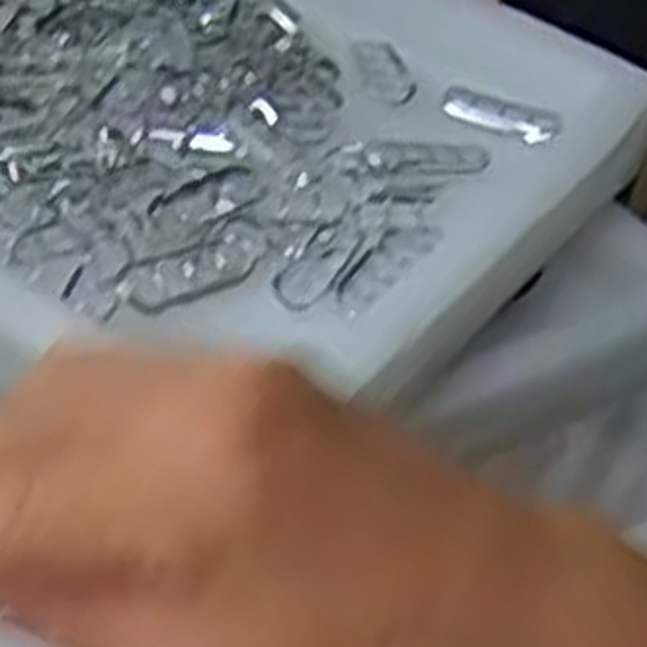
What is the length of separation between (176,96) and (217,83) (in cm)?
1.9

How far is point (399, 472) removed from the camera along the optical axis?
0.298 meters

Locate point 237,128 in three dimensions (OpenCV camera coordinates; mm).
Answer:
(-34, -77, 553)

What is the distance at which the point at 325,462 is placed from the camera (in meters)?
0.285

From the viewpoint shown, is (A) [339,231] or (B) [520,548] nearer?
(B) [520,548]

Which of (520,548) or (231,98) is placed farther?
(231,98)

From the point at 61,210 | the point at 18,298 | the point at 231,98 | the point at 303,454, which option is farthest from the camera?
the point at 231,98

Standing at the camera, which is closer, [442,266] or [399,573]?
[399,573]

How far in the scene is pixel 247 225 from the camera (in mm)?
516

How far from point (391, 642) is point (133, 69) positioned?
0.341 meters

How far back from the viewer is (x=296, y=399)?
293 mm

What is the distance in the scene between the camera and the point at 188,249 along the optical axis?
19.73 inches

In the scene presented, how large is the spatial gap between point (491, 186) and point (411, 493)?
0.932ft

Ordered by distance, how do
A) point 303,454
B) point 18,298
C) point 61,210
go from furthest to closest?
1. point 61,210
2. point 18,298
3. point 303,454

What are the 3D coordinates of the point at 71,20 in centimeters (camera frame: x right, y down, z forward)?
(-10.7, -12.9, 59.1)

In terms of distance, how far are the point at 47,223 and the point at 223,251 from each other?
65mm

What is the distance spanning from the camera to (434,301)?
1.673 feet

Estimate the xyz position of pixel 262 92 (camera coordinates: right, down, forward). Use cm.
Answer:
(-2.5, -9.3, 56.8)

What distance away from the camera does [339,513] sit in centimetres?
28.1

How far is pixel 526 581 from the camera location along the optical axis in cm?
30.4

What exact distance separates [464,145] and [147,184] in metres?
0.134

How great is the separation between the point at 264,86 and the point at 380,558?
323 mm

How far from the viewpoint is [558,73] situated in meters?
0.603
